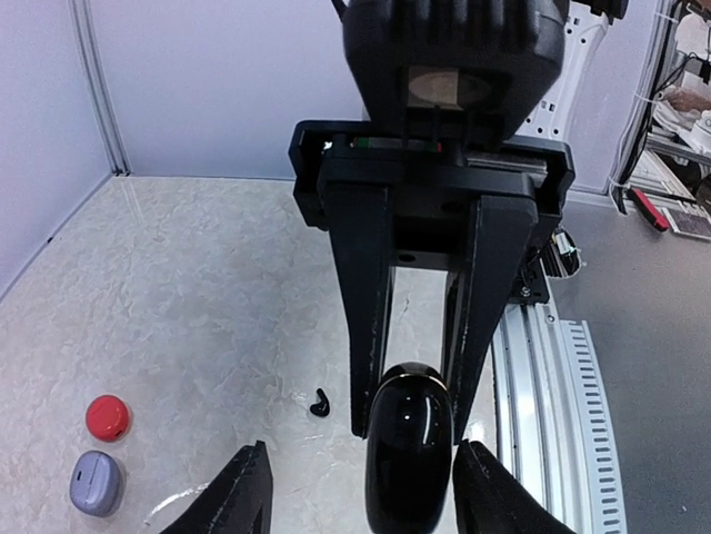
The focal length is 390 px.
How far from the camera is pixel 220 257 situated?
51.1 cm

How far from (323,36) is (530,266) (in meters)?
0.464

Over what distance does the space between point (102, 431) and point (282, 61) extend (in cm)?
58.7

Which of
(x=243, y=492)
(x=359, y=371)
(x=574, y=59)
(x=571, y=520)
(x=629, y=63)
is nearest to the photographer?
(x=243, y=492)

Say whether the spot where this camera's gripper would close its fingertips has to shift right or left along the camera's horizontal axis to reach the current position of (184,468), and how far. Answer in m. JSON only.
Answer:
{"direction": "left", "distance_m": 0.158}

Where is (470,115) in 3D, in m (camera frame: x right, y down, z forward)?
(0.024, -0.032, 0.076)

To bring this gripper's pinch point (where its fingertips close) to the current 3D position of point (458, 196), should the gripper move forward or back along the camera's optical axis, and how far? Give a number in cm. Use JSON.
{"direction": "forward", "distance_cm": 2.3}

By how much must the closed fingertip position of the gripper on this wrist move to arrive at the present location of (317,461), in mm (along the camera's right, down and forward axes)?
(-36, 119, 223)

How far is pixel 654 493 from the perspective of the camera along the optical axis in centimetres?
26.2

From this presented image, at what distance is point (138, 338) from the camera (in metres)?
0.408

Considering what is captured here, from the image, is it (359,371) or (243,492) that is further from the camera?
(359,371)

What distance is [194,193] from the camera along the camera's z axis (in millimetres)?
629

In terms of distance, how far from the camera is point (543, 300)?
0.445 metres

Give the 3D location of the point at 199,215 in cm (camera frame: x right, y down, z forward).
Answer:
(-24.8, -8.3, 58.3)

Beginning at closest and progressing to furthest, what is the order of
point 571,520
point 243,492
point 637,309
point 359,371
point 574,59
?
point 243,492 < point 359,371 < point 571,520 < point 574,59 < point 637,309

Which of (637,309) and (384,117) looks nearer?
(384,117)

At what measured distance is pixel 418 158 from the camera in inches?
4.66

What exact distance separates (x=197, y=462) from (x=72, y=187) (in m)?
0.616

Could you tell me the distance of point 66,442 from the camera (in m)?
0.303

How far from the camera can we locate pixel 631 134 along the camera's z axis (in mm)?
545

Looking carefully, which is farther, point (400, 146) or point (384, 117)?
point (400, 146)

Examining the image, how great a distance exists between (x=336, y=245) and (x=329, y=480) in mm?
266

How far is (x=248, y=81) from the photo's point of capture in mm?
615

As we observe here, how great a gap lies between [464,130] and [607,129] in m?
0.677

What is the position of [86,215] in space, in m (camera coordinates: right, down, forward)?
(-0.492, -0.095, 0.593)

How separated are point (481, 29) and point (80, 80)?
2.755 feet

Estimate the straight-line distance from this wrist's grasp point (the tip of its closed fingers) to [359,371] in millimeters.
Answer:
27
